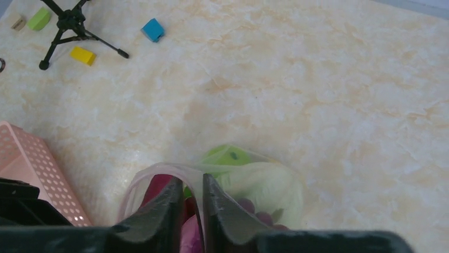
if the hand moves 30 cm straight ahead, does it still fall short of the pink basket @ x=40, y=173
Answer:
No
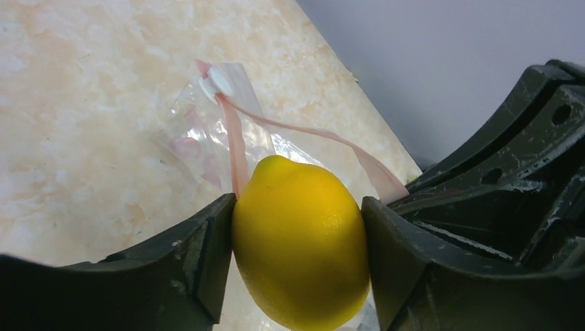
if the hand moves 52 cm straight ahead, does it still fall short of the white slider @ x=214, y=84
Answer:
No
